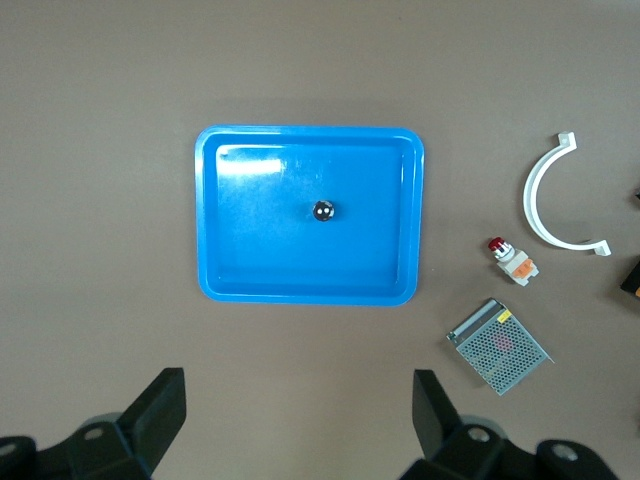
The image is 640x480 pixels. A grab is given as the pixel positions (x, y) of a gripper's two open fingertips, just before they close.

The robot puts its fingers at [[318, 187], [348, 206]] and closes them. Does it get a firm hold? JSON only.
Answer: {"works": false, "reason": "slips"}

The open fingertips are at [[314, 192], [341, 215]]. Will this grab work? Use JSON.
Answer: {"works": true}

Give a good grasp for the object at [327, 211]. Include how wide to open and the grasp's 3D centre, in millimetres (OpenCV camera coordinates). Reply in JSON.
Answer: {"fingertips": [[307, 209], [339, 210]], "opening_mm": 47, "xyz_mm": [0, -51, 581]}

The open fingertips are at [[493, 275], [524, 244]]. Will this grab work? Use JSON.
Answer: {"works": true}

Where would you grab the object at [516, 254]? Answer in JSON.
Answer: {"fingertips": [[494, 273], [522, 246]]}

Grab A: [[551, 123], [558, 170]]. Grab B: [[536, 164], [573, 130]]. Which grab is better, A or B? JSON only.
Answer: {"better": "A", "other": "finger_hits_object"}

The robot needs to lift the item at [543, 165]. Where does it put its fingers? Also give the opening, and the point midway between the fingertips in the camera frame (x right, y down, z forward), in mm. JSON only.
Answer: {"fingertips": [[518, 218], [538, 210]], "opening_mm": 33, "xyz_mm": [317, -46, 595]}

